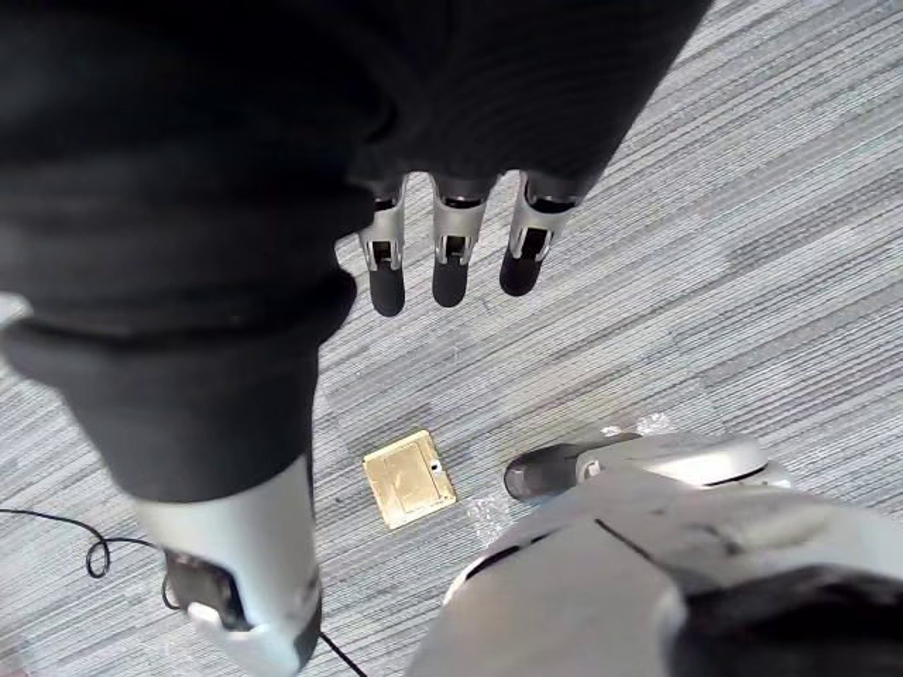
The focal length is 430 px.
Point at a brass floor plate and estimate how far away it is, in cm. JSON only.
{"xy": [411, 481], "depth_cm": 63.0}
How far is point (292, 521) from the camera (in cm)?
7.1
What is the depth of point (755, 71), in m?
0.576
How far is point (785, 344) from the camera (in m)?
0.556
